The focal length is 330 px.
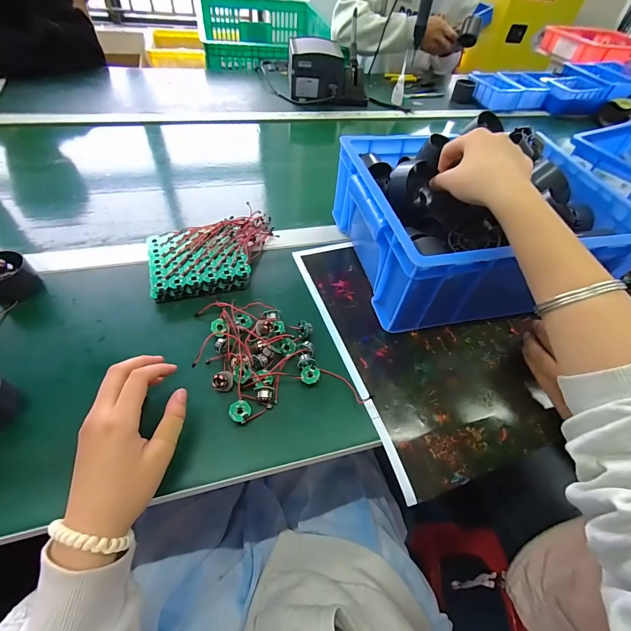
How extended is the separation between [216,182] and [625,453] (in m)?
0.638

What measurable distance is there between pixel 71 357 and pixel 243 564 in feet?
1.149

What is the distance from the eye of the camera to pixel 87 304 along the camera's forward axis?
1.308 feet

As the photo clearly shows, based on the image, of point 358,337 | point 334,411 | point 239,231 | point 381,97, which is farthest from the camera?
point 381,97

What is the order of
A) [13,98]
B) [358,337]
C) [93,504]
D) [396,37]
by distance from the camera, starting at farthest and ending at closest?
1. [396,37]
2. [13,98]
3. [358,337]
4. [93,504]

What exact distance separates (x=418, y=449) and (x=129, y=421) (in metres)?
0.267

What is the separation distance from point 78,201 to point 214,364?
102.7cm

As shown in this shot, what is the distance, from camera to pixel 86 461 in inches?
10.10

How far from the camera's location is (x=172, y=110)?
77.4cm

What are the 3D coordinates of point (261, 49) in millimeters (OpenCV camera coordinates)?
(-161, -795, 1000)

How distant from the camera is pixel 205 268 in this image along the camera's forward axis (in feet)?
1.391

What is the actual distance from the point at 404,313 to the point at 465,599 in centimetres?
62.2

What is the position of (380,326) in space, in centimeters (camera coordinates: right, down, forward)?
(8.2, 1.4, 42.4)

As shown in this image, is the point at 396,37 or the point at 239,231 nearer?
the point at 239,231

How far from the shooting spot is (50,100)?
0.758m

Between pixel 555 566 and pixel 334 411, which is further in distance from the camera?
pixel 555 566

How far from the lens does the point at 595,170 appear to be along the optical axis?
640mm

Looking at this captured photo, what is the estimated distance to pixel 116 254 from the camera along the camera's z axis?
44.6 centimetres

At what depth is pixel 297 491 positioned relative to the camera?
525mm

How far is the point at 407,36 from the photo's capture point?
3.305 ft

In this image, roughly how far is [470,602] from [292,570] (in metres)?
0.424

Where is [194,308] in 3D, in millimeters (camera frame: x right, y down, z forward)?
(-153, -9, 421)

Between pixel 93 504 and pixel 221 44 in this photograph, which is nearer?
pixel 93 504
